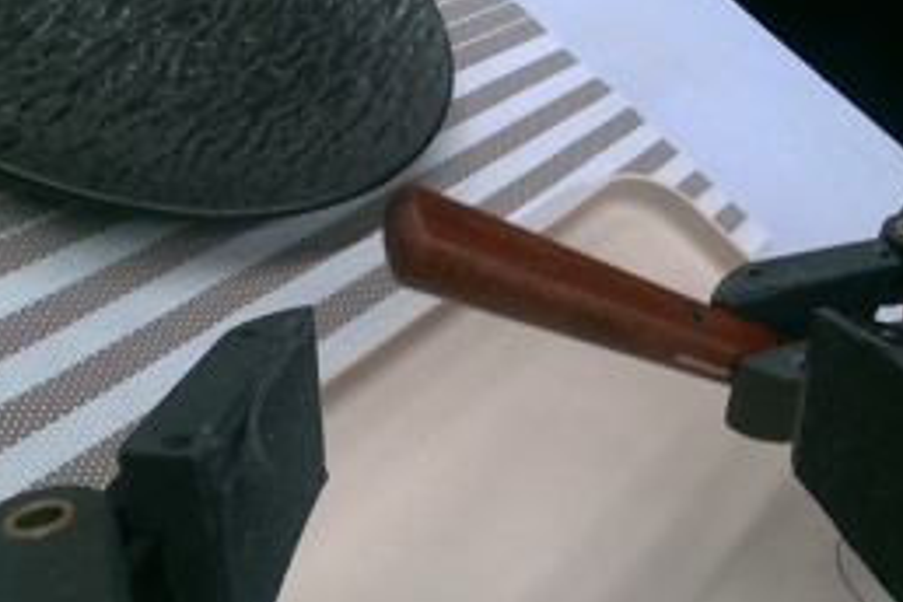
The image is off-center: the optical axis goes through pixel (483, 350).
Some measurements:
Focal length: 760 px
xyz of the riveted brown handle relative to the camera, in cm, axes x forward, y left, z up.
11.6, 0.2, 1.4
